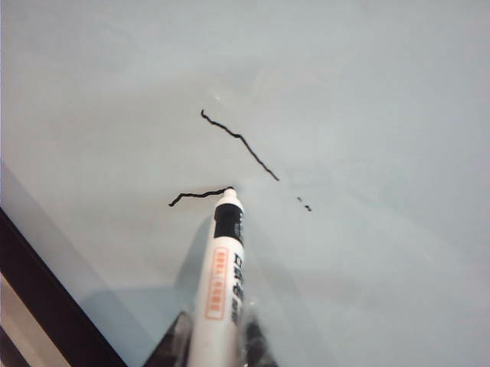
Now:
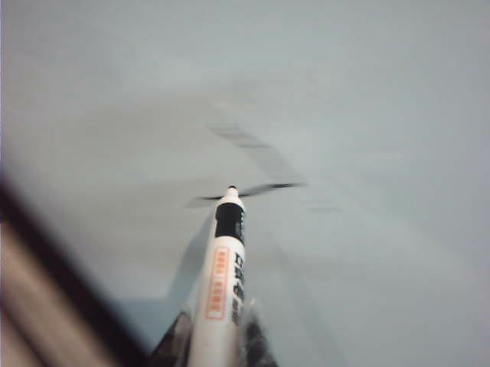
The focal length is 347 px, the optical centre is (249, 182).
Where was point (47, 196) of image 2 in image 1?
[11, 194]
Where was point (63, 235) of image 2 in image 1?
[32, 236]
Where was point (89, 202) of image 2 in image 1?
[53, 200]
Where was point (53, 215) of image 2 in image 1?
[20, 215]
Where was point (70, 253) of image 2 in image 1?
[40, 254]
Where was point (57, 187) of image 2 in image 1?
[20, 185]
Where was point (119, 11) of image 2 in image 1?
out of view
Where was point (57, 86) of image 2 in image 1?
[14, 74]
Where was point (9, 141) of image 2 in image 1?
out of view
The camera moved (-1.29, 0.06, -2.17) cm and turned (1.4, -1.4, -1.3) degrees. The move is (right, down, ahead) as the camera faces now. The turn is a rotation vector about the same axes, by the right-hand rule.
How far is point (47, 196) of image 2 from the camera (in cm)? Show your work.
Match in image 1: (11, 194)
Lens distortion: small
With the camera's turn undone = (11, 194) rotated by (-1.4, 1.4, 1.3) degrees = (23, 197)
Parallax in x = 23 - 47 = -24 px
Pixels from centre = 23 - 249 = -226 px
Depth = (focal length * move right - pixels from centre * move ahead) / parallax = (347 * (-1.29) - (-226) * (-2.17)) / (-24) = (-447.63 - 490.42) / (-24) = -938.05 / (-24) = 39.1 cm
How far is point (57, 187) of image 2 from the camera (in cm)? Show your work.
Match in image 1: (20, 185)
Lens distortion: small
With the camera's turn undone = (20, 185) rotated by (-1.4, 1.4, 1.3) degrees = (32, 188)
Parallax in x = 32 - 57 = -25 px
Pixels from centre = 32 - 249 = -217 px
Depth = (focal length * move right - pixels from centre * move ahead) / parallax = (347 * (-1.29) - (-217) * (-2.17)) / (-25) = (-447.63 - 470.89) / (-25) = -918.52 / (-25) = 36.7 cm
